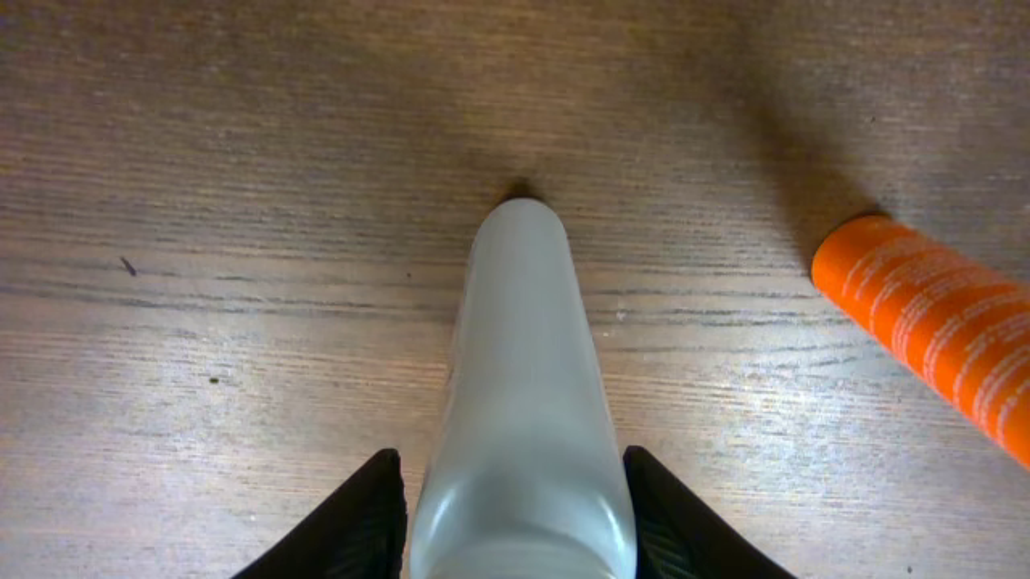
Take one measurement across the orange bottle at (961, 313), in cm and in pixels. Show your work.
Physical span: about 2.7 cm
Endpoints: (912, 371), (996, 273)
Apparent span = sqrt((996 - 912)^2 + (371 - 273)^2) = 129 px
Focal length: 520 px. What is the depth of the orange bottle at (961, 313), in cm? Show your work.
Depth = focal length * physical span / apparent span = 520 * 2.7 / 129 = 10.9 cm
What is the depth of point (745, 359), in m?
0.171
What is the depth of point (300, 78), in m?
0.134
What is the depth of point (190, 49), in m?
0.131
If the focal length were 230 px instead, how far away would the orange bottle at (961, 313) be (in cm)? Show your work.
Depth = focal length * physical span / apparent span = 230 * 2.7 / 129 = 4.8 cm
